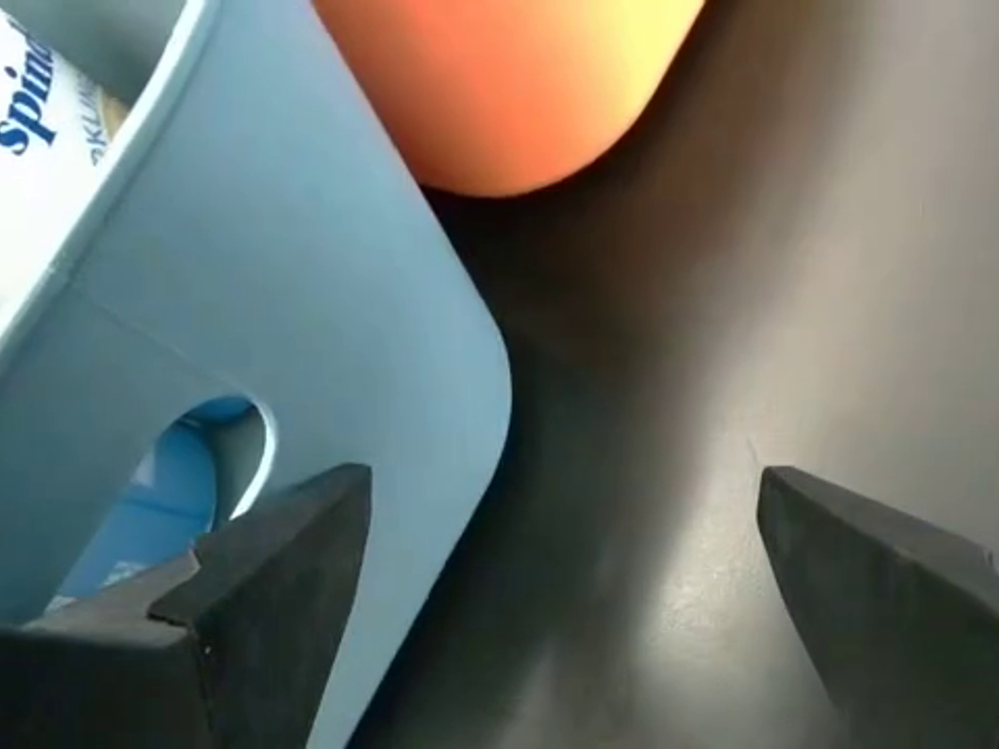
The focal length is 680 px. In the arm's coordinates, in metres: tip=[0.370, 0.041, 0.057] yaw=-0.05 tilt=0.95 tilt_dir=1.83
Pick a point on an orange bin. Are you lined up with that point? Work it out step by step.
Orange bin: at (506, 82)
Going straight down, the gripper lands at: (629, 566)
Offset right in the picture: about -0.004 m
Offset up in the picture: about 0.091 m
Picture right, in the arm's axes = (cos(yaw), sin(yaw)) = (cos(-0.05), sin(-0.05)) = (0.999, -0.050)
Picture up, in the arm's axes = (-sin(yaw), cos(yaw)) = (0.050, 0.999)
Move = offset right * picture right + offset up * picture up = -0.004 * (0.999, -0.050) + 0.091 * (0.050, 0.999) = (0.001, 0.091) m
Goal = tip + move = (0.370, 0.041) + (0.001, 0.091) = (0.371, 0.132) m
Distance to move = sqrt(0.001^2 + 0.091^2) = 0.091 m
Lined up (within 0.02 m)? 0.091 >= 0.02, so no
